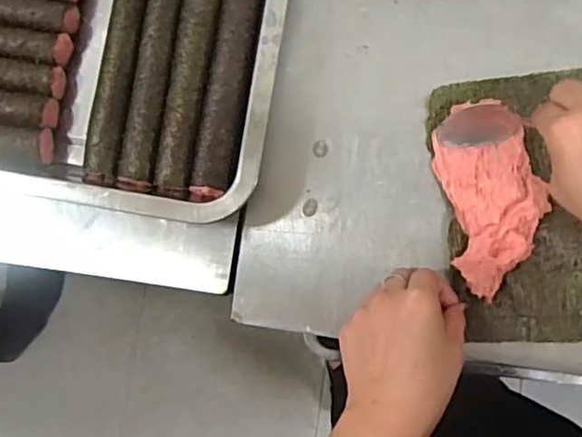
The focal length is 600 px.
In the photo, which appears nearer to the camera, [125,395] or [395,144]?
[395,144]

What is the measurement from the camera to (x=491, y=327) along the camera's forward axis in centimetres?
44.1

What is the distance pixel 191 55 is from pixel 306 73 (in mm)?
87

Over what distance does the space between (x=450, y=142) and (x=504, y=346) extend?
6.10 inches

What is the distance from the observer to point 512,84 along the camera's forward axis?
17.75 inches

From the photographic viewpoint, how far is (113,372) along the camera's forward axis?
1.178 meters

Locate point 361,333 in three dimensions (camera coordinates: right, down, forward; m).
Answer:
(0.046, 0.074, 0.389)

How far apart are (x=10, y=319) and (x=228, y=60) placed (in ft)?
2.957

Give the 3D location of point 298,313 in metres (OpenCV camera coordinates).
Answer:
(0.006, 0.070, 0.445)

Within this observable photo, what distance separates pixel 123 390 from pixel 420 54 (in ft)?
3.120

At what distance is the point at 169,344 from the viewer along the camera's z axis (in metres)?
1.191

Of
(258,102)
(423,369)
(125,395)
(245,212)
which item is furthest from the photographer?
(125,395)

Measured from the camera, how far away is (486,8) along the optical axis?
0.457m

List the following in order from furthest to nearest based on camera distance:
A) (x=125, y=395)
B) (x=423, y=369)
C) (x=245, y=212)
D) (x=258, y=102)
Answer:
(x=125, y=395), (x=245, y=212), (x=258, y=102), (x=423, y=369)

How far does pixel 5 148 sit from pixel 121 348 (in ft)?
2.687

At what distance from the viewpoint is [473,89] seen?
45.1 centimetres

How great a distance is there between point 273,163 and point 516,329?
0.217 meters

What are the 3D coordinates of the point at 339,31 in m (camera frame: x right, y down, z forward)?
(0.038, -0.144, 0.457)

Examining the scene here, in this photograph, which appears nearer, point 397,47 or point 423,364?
point 423,364

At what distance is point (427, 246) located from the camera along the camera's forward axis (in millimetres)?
443

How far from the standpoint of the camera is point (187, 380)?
1.181 m

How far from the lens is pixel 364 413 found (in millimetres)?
354

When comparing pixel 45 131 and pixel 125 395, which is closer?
pixel 45 131
